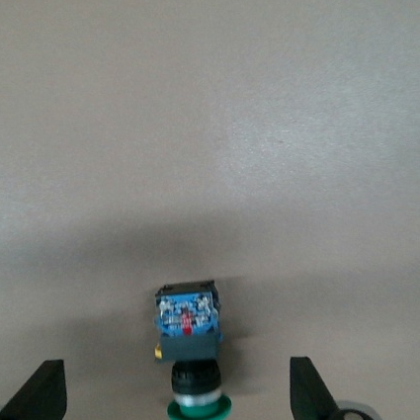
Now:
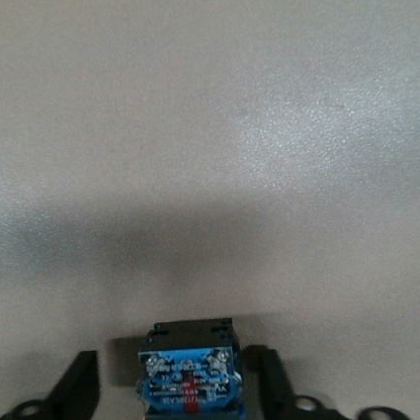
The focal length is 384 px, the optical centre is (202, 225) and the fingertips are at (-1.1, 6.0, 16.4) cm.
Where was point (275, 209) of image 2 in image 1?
[240, 208]
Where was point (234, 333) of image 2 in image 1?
[215, 288]
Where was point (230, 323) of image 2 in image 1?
[212, 282]
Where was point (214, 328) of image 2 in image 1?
[202, 285]
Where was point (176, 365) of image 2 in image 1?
[178, 304]
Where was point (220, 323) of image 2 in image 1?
[206, 282]
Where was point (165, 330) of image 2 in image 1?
[170, 287]
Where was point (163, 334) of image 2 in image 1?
[169, 289]
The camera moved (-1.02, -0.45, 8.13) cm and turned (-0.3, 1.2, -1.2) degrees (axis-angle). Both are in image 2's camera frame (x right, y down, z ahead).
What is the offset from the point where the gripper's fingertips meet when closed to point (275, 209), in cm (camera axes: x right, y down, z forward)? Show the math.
Same point in image 1: (240, 208)
Lens distortion: small
Without the rotation = (240, 208) rotated by (0.3, -1.2, 1.2) degrees = (232, 207)
Shift in x = 232 - 275 = -43 px
Pixels from centre = 232 - 202 = 30 px
Depth = (focal length * move right - pixels from centre * move ahead) / shift = (384 * (-1.02) - 30 * 8.13) / (-43) = (-391.68 - 243.9) / (-43) = -635.58 / (-43) = 14.8 cm
Right of the camera = (x - centre x) * depth / focal length = (275 - 202) * 14.8 / 384 = 2.8 cm
Down from the camera = (y - centre y) * depth / focal length = (209 - 225) * 14.8 / 384 = -0.6 cm
From the fingertips = (right, down, depth) - fingertips = (2.8, -0.6, 14.8) - (-1.1, 6.0, 16.4) = (3.9, -6.6, -1.6) cm
Would closing now pinch that exact spot? no
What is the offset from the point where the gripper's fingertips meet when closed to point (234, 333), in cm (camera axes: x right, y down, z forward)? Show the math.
Same point in image 1: (215, 288)
Lens distortion: small
Without the rotation = (215, 288) rotated by (0.3, -1.2, 1.2) degrees = (206, 286)
Shift in y = 286 - 333 = -47 px
Pixels from centre = 286 - 225 = 61 px
Depth = (focal length * move down - pixels from centre * move ahead) / shift = (384 * (-0.45) - 61 * 8.13) / (-47) = (-172.8 - 495.93) / (-47) = -668.73 / (-47) = 14.2 cm
Right of the camera = (x - centre x) * depth / focal length = (234 - 202) * 14.2 / 384 = 1.2 cm
Down from the camera = (y - centre y) * depth / focal length = (333 - 225) * 14.2 / 384 = 4.0 cm
From the fingertips = (right, down, depth) - fingertips = (1.2, 4.0, 14.2) - (-1.1, 6.0, 16.4) = (2.3, -2.0, -2.2) cm
Would closing now pinch that exact spot? no
